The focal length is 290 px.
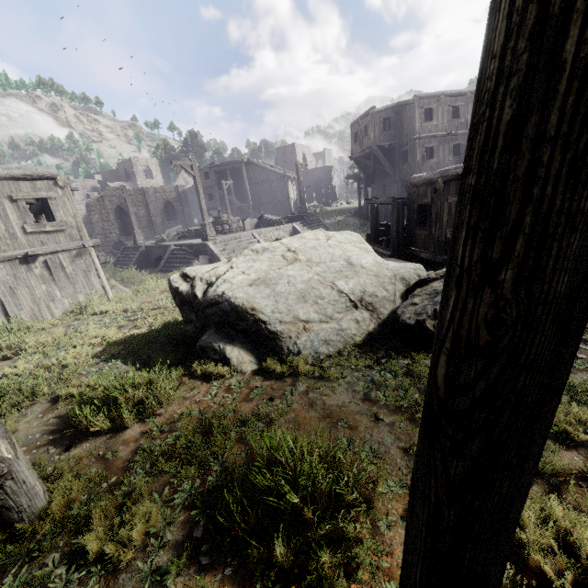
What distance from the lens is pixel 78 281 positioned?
12.5 meters

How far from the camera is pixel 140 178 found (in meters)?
61.7

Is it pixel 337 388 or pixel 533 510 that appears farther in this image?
pixel 337 388

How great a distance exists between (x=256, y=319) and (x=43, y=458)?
3.97 metres

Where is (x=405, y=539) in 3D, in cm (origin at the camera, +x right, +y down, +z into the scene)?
(63, 138, 165)

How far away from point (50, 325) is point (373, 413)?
1185cm

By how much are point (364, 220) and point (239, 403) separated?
3069 centimetres

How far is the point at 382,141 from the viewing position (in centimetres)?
2467

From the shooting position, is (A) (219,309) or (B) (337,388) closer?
(B) (337,388)

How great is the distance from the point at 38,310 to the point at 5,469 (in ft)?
36.1

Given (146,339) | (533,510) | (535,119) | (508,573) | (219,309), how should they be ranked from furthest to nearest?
(146,339) → (219,309) → (533,510) → (508,573) → (535,119)

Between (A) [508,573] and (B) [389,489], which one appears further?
(B) [389,489]

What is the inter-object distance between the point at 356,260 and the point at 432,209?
5613 millimetres

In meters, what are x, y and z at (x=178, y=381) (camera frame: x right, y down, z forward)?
(-2.36, 1.80, 6.02)

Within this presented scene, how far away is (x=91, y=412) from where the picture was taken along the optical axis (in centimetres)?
466

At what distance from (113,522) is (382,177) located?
30.2 meters

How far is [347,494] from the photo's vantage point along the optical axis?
2980 mm

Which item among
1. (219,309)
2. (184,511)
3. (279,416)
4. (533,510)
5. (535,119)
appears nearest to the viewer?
(535,119)

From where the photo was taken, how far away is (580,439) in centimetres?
352

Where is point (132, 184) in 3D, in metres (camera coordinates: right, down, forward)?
(-33.87, -23.06, 61.75)

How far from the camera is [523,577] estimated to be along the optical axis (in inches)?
94.6

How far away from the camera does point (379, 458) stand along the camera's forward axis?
144 inches

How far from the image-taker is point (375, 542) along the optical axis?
273 cm
